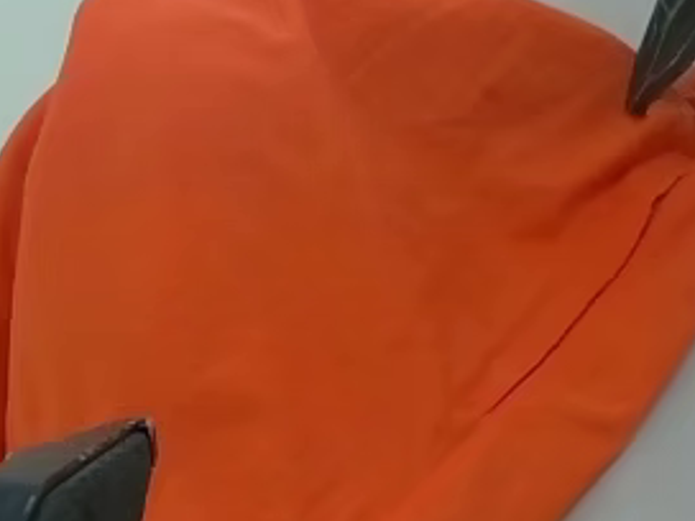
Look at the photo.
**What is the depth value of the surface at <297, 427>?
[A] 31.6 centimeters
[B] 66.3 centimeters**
[A] 31.6 centimeters

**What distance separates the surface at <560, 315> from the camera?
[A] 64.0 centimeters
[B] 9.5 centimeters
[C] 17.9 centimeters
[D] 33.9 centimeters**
[D] 33.9 centimeters

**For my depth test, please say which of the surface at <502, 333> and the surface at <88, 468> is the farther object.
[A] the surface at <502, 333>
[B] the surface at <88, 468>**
[A] the surface at <502, 333>

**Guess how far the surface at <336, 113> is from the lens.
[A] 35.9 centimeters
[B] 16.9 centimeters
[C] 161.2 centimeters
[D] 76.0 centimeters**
[A] 35.9 centimeters

